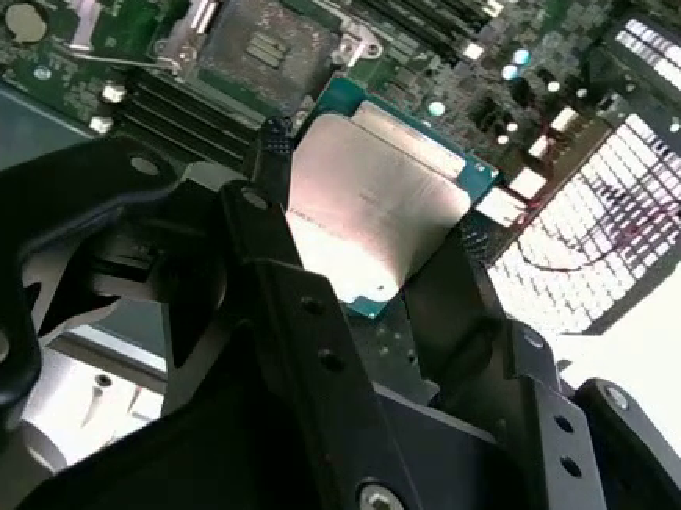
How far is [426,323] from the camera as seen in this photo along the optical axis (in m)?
0.145

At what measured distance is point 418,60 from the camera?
324mm

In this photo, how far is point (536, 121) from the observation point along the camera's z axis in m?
0.336

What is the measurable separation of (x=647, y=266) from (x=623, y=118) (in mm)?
102

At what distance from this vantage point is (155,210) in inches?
3.98

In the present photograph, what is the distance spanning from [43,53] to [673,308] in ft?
1.048

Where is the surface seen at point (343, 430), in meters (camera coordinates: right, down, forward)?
(0.000, 0.019, 0.068)

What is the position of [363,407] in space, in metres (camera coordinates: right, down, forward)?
(0.003, 0.018, 0.074)

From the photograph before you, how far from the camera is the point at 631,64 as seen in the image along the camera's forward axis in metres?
0.284

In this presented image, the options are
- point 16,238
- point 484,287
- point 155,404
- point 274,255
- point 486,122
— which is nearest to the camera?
point 16,238

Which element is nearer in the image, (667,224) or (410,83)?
(667,224)

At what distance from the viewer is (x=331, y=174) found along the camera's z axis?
141mm

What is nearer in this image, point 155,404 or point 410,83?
point 410,83

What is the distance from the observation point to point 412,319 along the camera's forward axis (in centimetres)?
15.1

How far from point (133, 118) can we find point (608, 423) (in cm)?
30.1

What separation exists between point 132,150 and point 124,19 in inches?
9.57

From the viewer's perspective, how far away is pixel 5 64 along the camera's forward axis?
0.324m

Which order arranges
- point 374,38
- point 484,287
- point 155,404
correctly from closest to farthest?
point 484,287 < point 374,38 < point 155,404

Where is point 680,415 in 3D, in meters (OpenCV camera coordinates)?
(0.271, 0.128, 0.505)

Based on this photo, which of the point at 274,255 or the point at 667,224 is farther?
the point at 667,224

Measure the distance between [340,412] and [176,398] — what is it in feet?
0.125

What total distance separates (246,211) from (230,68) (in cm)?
24.1

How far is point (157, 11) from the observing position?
310mm
